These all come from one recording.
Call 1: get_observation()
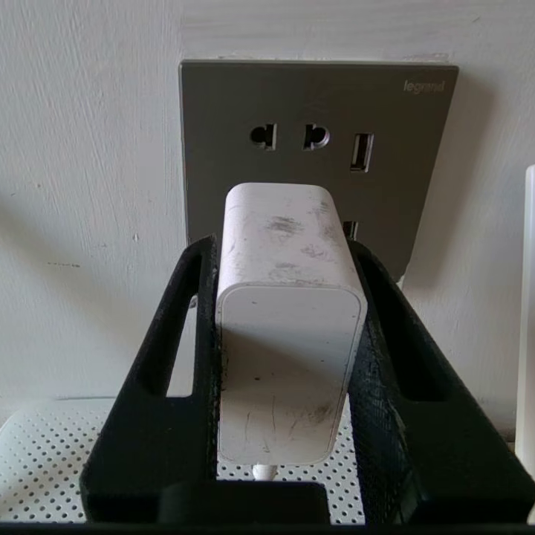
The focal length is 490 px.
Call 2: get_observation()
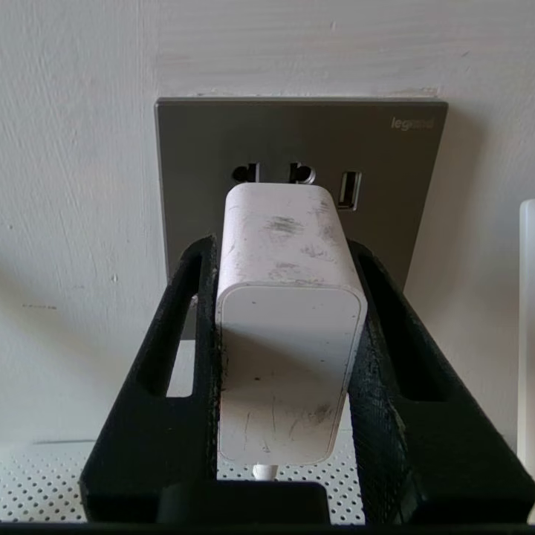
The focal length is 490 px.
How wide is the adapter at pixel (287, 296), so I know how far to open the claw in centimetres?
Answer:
2.9 cm
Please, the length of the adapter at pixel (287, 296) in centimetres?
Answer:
7.0 cm
